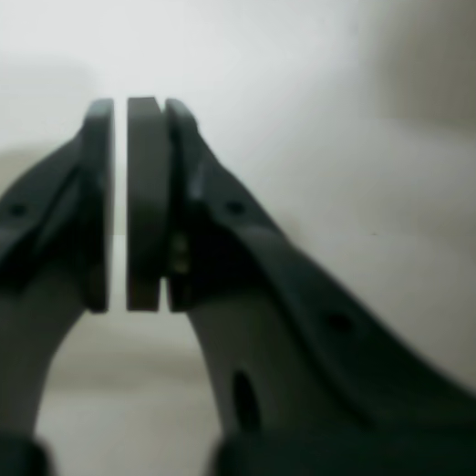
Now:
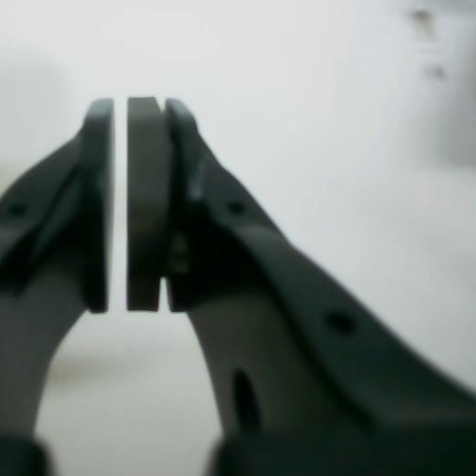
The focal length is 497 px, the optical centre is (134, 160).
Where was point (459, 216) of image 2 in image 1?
[379, 143]
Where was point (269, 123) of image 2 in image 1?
[167, 59]
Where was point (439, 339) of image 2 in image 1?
[369, 282]
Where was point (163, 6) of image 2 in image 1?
out of view
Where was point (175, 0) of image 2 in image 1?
out of view
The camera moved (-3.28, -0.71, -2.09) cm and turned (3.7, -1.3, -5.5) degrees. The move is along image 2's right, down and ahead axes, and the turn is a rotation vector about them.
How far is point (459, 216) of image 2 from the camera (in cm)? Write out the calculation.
Match in image 1: (379, 143)
Lens distortion: small
Corrected for the turn = (379, 143) rotated by (-3.7, 1.3, 5.5) degrees = (392, 199)
Shift in x = 392 - 459 = -67 px
Pixels from centre = 392 - 134 = 258 px
Depth = (focal length * move right - pixels from centre * move ahead) / shift = (497 * (-3.28) - 258 * (-2.09)) / (-67) = (-1630.16 - (-539.22)) / (-67) = -1090.94 / (-67) = 16.3 cm
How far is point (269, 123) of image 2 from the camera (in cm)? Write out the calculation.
Match in image 1: (167, 59)
Lens distortion: small
Corrected for the turn = (167, 59) rotated by (-3.7, 1.3, 5.5) degrees = (186, 96)
Shift in x = 186 - 269 = -83 px
Pixels from centre = 186 - 134 = 52 px
Depth = (focal length * move right - pixels from centre * move ahead) / shift = (497 * (-3.28) - 52 * (-2.09)) / (-83) = (-1630.16 - (-108.68)) / (-83) = -1521.48 / (-83) = 18.3 cm
